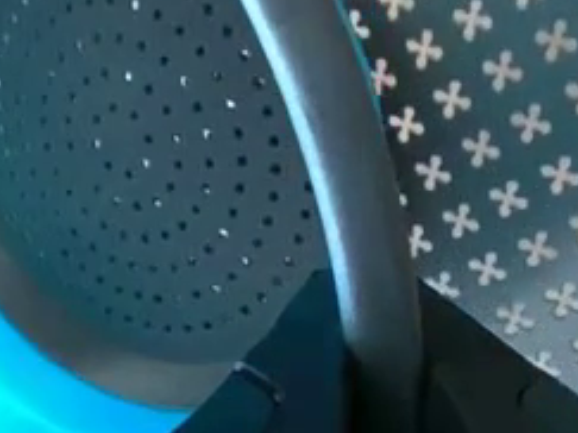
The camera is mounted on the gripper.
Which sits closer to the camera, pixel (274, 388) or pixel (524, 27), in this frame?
pixel (274, 388)
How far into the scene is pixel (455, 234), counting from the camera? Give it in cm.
15.9
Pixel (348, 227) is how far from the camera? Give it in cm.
7.9
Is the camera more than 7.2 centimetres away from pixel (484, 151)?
yes
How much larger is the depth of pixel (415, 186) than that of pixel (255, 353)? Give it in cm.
7.9
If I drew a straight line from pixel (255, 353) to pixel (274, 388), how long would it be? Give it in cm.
0.9
